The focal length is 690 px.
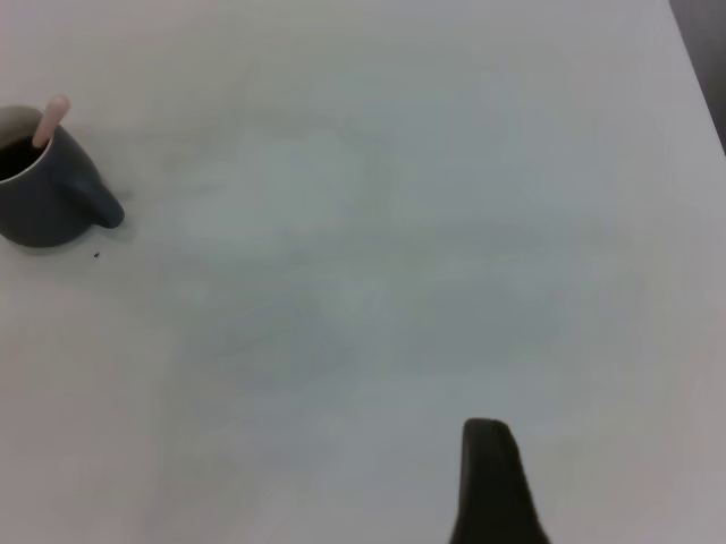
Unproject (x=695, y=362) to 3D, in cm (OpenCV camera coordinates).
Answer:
(23.8, 5.9, 49.0)

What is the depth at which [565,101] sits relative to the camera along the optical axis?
613mm

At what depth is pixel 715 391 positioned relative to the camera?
479mm

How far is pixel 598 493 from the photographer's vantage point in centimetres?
45.1

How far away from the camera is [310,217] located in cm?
56.9

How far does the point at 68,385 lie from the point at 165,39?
0.359 metres

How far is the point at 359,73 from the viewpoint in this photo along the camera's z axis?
64.4 cm

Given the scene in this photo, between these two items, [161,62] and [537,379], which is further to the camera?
[161,62]

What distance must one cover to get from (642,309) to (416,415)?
18.6 cm

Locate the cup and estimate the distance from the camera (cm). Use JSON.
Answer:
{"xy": [45, 204], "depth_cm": 51.8}

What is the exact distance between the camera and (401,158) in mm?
594

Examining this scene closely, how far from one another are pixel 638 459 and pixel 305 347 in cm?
24.0

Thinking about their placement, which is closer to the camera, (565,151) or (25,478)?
(25,478)

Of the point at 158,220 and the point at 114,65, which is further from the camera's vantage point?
the point at 114,65

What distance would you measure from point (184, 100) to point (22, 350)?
0.868 feet

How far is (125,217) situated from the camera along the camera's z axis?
0.580 m

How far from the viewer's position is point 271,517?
45.4 cm

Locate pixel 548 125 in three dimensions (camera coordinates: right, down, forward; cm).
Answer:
(16.6, -13.3, 60.1)
